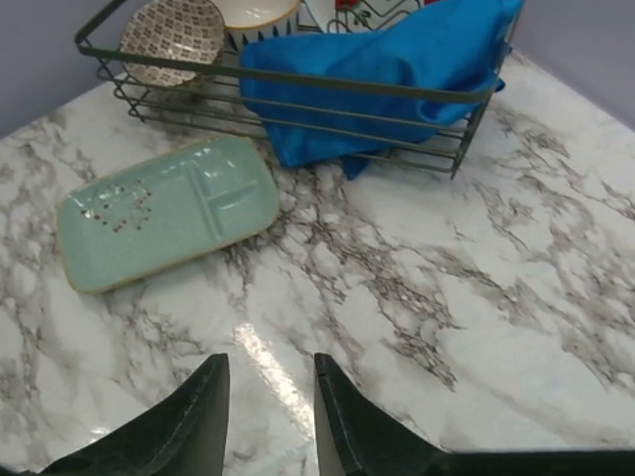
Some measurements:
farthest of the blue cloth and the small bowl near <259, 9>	the small bowl
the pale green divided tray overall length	219 mm
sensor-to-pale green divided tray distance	530 mm
